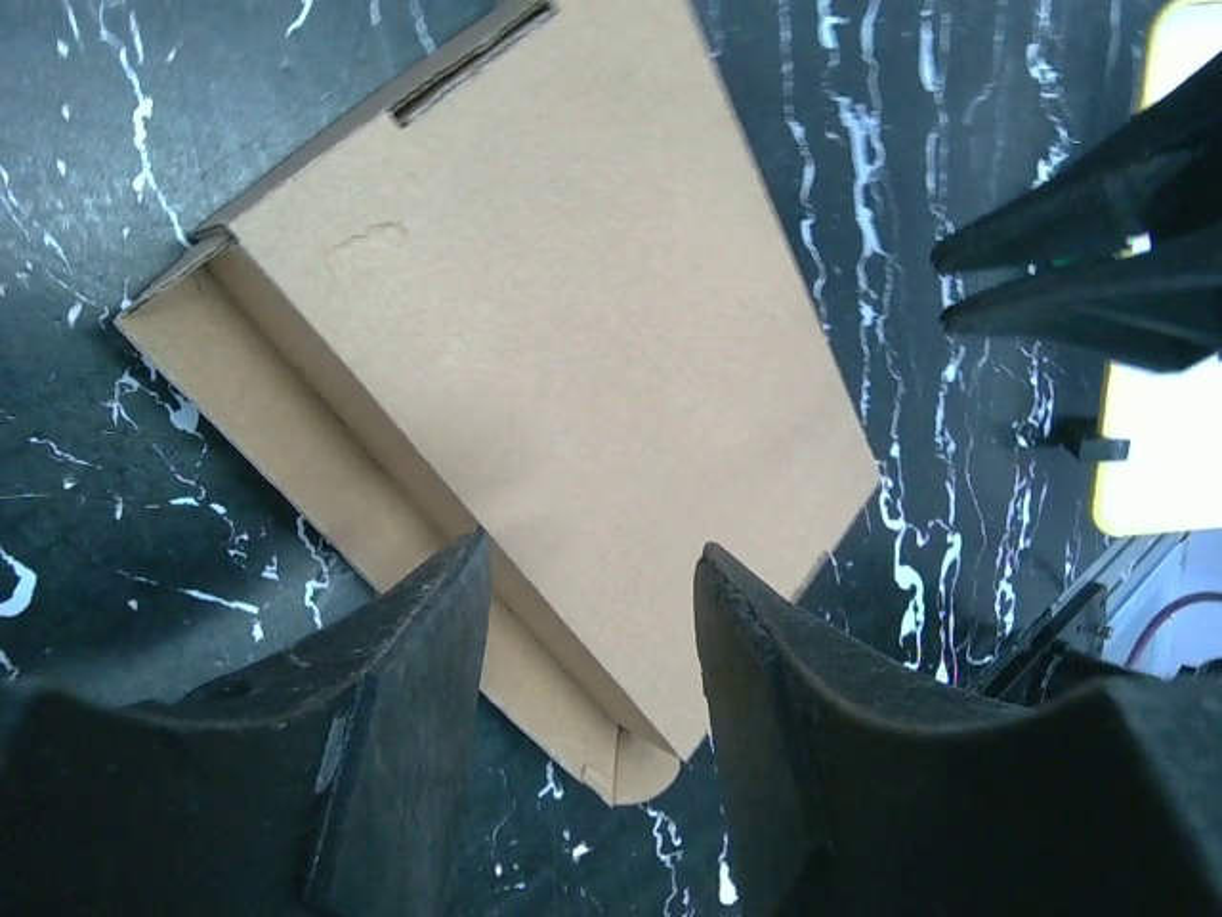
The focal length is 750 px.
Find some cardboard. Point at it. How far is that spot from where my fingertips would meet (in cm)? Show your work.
Where the fingertips would meet: pixel (588, 559), depth ≈ 14.9 cm
Cardboard: pixel (510, 306), depth ≈ 17.3 cm
Forward = object depth - fingertip depth = 17.3 - 14.9 = 2.4 cm
Right of the fingertips ≈ -1.8 cm
Down from the fingertips ≈ -5.5 cm
Straight-line distance = √(forward² + right² + down²) = √(2.4² + (-1.8)² + (-5.5)²) = 6.3 cm
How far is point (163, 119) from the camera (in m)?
0.153
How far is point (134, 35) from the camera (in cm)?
14.7
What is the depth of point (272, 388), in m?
0.166
